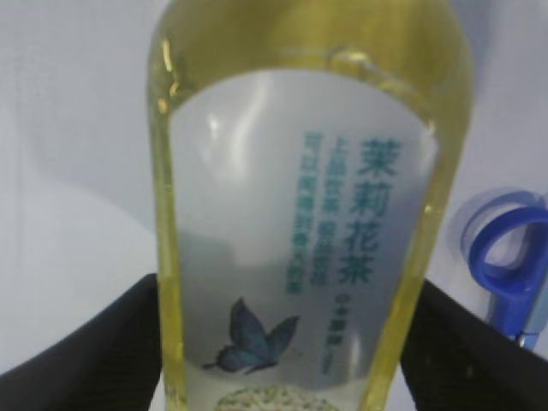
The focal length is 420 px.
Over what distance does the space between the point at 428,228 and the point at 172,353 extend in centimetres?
9.3

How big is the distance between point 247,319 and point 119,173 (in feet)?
0.245

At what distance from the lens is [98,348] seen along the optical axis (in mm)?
80

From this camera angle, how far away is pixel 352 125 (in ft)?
0.205

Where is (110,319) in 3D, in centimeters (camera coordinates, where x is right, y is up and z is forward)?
(-3.5, -2.7, 9.0)

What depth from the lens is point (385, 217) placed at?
0.069 m

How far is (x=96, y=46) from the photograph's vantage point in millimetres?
115

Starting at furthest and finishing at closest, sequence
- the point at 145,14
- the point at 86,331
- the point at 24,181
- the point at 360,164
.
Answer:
1. the point at 24,181
2. the point at 145,14
3. the point at 86,331
4. the point at 360,164

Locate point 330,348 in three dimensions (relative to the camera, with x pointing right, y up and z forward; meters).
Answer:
(0.011, -0.031, 0.083)

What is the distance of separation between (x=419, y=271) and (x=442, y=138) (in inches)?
1.93

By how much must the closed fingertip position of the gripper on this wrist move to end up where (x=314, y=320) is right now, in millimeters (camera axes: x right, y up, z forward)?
(5, 8, -41)

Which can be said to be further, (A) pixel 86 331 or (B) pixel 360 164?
(A) pixel 86 331

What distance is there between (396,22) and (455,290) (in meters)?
0.097

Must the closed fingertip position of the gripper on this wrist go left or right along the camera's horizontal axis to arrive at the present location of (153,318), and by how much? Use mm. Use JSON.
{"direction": "left", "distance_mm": 33}

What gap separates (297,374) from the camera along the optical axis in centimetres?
8.6

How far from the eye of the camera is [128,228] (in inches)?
5.58

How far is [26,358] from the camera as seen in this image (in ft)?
0.557

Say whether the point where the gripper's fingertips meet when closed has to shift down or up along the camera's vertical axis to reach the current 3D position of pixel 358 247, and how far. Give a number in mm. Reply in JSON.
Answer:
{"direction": "up", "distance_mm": 22}

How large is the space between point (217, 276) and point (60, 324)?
0.117 m

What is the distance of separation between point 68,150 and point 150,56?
0.130ft

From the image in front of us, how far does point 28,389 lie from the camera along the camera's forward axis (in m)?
0.066

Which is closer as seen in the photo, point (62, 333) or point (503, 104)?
point (503, 104)

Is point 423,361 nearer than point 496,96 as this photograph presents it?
Yes

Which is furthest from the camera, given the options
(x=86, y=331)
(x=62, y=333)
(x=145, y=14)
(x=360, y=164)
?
(x=62, y=333)

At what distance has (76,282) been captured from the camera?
0.499ft

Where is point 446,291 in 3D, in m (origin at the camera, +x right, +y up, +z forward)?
(0.063, -0.036, 0.155)

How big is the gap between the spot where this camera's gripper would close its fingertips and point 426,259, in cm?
5.8
